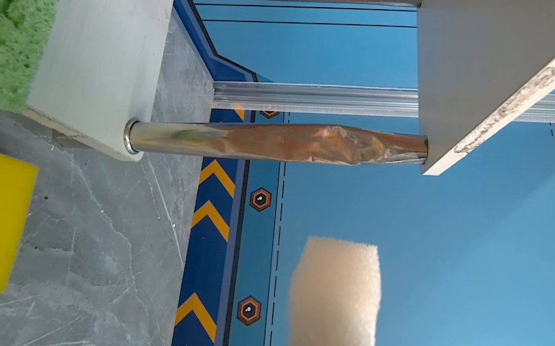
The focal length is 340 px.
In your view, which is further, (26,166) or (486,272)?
(486,272)

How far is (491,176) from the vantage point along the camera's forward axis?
65.8 cm

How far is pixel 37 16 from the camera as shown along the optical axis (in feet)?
0.669

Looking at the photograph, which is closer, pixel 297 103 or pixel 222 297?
pixel 222 297

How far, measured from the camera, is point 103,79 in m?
0.292

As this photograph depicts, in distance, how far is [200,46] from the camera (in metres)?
0.670

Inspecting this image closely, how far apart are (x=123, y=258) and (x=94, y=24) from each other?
0.271m

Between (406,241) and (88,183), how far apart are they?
0.532 metres

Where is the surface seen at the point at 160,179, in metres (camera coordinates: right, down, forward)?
(-0.163, 0.007, 0.530)

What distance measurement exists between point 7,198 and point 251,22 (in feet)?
1.432

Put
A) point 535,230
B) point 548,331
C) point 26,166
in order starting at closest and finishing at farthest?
point 26,166 < point 548,331 < point 535,230

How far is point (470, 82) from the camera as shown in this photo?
19.5 centimetres

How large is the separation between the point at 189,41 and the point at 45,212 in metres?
0.390

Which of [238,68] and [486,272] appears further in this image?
[238,68]

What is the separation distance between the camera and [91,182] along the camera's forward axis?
0.389 metres

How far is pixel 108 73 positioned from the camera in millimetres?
296

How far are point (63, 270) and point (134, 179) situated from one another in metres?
0.132

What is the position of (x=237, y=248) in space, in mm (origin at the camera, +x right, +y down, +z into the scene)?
(-72, 136, 698)

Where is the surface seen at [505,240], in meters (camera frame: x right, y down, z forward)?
(0.453, 0.126, 0.620)

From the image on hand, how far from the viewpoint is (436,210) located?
657mm

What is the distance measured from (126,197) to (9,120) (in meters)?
0.168

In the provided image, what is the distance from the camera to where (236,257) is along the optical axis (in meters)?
0.693

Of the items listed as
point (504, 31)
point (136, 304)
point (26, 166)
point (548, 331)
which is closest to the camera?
point (504, 31)
